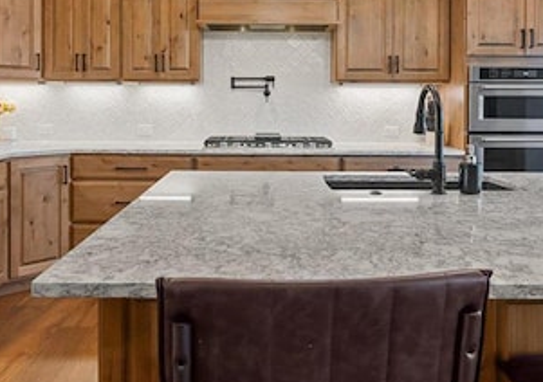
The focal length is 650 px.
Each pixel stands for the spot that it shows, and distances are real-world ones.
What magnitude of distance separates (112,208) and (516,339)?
327 cm

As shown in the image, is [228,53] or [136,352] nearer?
[136,352]

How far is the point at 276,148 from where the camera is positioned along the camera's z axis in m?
4.26

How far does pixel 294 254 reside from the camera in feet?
4.30

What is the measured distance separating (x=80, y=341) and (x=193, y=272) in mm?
2462

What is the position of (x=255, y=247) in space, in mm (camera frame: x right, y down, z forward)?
(-34, 115, 1373)

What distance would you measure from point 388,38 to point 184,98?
1591 millimetres

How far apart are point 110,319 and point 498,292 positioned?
772mm

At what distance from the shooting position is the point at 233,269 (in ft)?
3.93

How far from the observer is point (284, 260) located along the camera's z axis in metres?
1.27

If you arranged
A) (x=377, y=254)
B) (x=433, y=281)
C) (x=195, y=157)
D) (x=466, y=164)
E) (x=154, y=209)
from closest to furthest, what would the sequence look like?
(x=433, y=281) → (x=377, y=254) → (x=154, y=209) → (x=466, y=164) → (x=195, y=157)

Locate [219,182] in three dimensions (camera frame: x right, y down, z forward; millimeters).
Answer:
(-191, -34, 2375)

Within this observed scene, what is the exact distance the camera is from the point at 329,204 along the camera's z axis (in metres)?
1.92

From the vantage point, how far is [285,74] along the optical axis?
4.88 metres

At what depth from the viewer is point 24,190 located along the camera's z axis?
4.13m

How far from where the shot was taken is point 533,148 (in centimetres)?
429

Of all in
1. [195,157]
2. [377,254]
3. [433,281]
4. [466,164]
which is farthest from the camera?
[195,157]

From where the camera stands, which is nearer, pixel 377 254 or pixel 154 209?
pixel 377 254

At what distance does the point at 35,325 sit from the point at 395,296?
319cm

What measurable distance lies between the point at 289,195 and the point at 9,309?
2569mm

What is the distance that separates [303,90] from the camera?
16.1 ft

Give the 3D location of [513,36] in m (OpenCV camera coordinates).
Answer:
(1.61, -1.03, 4.22)
